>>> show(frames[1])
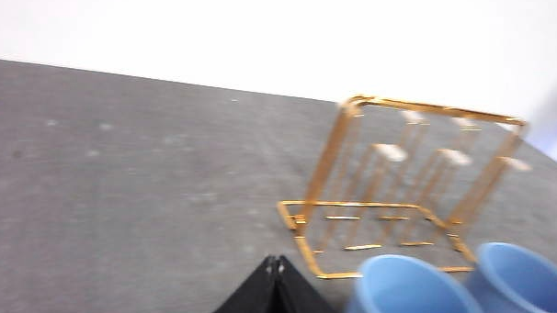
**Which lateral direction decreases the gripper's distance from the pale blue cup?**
right

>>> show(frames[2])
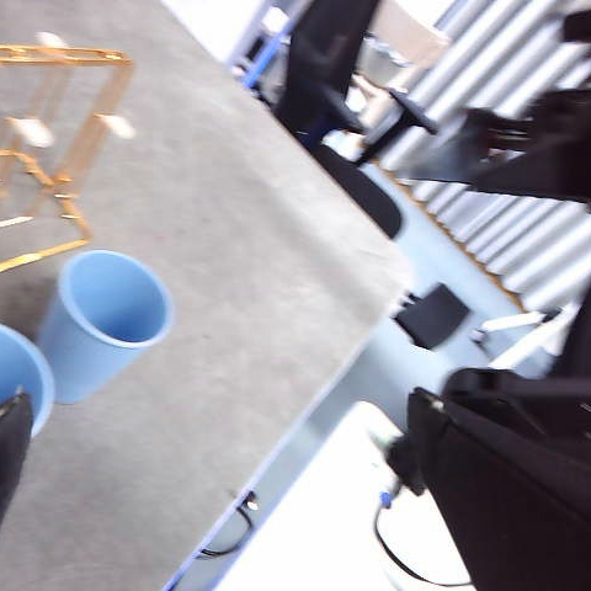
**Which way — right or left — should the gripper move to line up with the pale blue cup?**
left

